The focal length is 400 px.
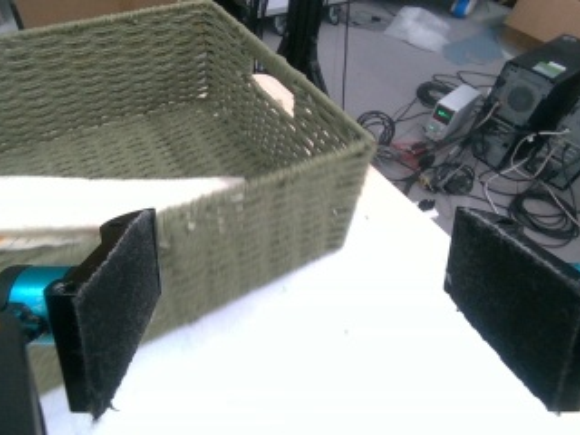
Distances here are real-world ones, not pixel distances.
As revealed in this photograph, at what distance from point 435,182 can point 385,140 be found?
25.3 cm

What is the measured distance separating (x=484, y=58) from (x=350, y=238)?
84.69 inches

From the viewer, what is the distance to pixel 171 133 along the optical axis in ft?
1.395

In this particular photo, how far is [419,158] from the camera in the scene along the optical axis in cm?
149.1

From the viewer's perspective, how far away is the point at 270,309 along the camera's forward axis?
1.029 feet

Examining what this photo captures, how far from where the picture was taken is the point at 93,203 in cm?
33.3

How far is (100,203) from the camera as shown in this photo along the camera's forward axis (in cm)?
33.4

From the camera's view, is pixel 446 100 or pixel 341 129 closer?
pixel 341 129

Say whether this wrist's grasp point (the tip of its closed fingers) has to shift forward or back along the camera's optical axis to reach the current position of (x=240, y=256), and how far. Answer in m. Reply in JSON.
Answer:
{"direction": "forward", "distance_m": 0.164}

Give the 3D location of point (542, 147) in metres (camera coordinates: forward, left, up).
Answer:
(1.429, -0.877, 0.243)

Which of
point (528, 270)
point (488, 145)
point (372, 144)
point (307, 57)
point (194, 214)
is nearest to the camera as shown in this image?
point (528, 270)

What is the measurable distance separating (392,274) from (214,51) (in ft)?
0.955

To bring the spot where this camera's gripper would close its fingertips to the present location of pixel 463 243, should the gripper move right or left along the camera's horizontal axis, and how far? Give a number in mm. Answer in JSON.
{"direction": "right", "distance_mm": 41}

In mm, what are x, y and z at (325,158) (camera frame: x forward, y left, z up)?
(257, -22, 38)

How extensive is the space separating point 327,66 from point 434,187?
877 millimetres

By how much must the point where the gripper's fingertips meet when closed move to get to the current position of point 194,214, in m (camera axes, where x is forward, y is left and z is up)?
(0.110, 0.055, 0.008)

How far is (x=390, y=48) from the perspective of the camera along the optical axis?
2097mm

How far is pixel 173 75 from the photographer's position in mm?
431

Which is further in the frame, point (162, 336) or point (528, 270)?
point (162, 336)

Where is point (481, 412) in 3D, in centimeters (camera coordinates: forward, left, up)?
(28.4, -13.3, -13.6)

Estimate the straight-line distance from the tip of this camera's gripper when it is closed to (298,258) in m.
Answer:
0.215

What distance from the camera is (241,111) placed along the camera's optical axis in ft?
1.370

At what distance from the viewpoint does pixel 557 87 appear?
1259 millimetres

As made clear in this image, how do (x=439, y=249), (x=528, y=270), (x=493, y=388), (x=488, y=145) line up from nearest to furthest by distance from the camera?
(x=528, y=270) → (x=493, y=388) → (x=439, y=249) → (x=488, y=145)

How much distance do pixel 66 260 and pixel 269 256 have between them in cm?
14.5

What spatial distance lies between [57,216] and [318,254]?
225 millimetres

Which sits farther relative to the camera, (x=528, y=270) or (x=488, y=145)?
(x=488, y=145)
